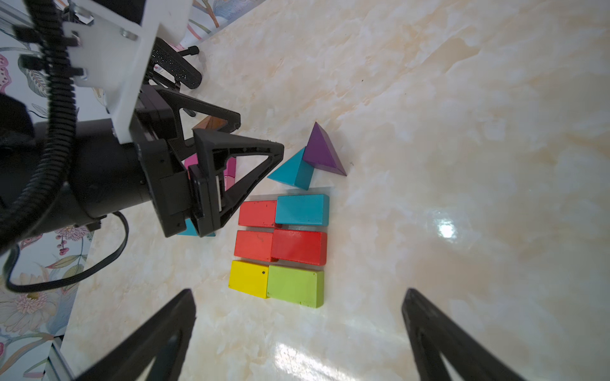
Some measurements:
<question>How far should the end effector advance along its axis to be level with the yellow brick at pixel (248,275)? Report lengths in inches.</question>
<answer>4.5</answer>
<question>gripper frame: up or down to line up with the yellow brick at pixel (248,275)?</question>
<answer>down</answer>
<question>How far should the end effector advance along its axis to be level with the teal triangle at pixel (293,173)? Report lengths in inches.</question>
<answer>5.7</answer>
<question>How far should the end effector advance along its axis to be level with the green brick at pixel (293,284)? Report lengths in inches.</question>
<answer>3.4</answer>
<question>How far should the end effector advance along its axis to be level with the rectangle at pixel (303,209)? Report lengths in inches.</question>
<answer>5.1</answer>
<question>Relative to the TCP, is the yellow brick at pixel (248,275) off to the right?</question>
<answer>Nope.</answer>
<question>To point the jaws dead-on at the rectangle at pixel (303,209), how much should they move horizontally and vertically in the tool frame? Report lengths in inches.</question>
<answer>0.2 right, 1.5 down</answer>
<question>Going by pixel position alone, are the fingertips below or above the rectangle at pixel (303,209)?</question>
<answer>Below.</answer>
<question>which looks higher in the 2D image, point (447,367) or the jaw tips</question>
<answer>The jaw tips.</answer>
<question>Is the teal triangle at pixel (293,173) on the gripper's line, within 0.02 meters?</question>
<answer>Yep.</answer>
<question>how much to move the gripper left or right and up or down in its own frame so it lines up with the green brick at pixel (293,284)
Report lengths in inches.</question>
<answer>0.2 left, 3.7 down</answer>
